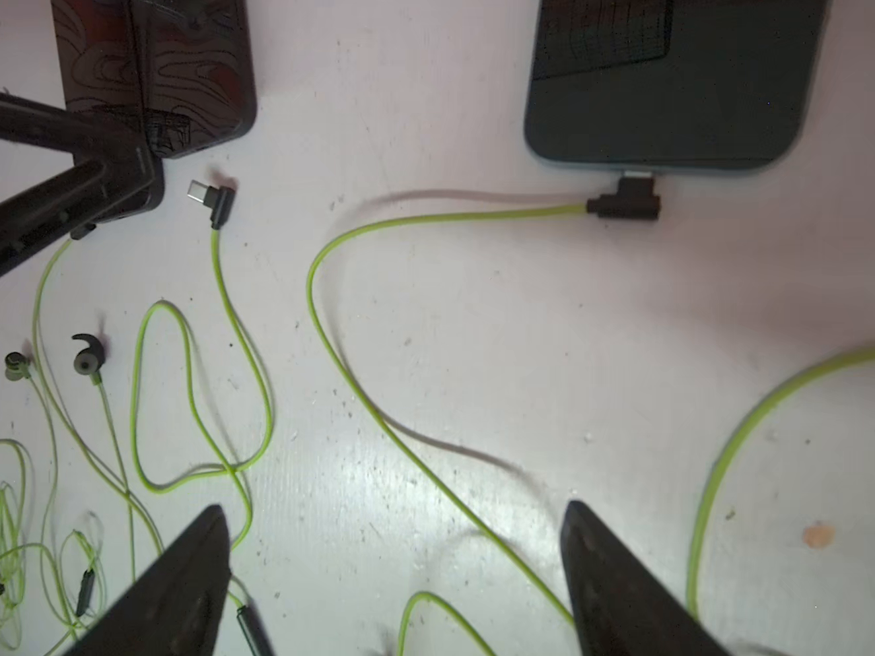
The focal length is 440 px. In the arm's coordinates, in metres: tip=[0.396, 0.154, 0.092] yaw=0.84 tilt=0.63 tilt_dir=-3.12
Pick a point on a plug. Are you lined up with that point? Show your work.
Plug: pixel (627, 202)
Spot straight below the gripper: (496, 416)
Gap right in the image ≈ 0.043 m
Gap up in the image ≈ 0.072 m
Image right, in the arm's axes = (cos(yaw), sin(yaw)) = (cos(0.84), sin(0.84)) = (0.667, 0.745)
Image up, in the arm's axes = (-sin(yaw), cos(yaw)) = (-0.745, 0.667)
Move = gap right · image right + gap up · image up = 0.043 · (0.667, 0.745) + 0.072 · (-0.745, 0.667) = (-0.025, 0.080) m
New position = tip + move = (0.396, 0.154) + (-0.025, 0.080) = (0.371, 0.234) m
Distance to move = √((-0.025)² + 0.080²) = 0.084 m
Lined up (within 0.02 m)? 0.084 ≥ 0.02, so no
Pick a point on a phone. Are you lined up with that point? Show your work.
Phone: pixel (678, 18)
Spot straight below the gripper: (496, 416)
Gap right in the image ≈ 0.055 m
Gap up in the image ≈ 0.121 m
Image right, in the arm's axes = (cos(yaw), sin(yaw)) = (cos(0.84), sin(0.84)) = (0.667, 0.745)
Image up, in the arm's axes = (-sin(yaw), cos(yaw)) = (-0.745, 0.667)
Move = gap right · image right + gap up · image up = 0.055 · (0.667, 0.745) + 0.121 · (-0.745, 0.667) = (-0.053, 0.122) m
New position = tip + move = (0.396, 0.154) + (-0.053, 0.122) = (0.343, 0.276) m
Distance to move = √((-0.053)² + 0.122²) = 0.133 m
Lined up (within 0.02 m)? 0.133 ≥ 0.02, so no
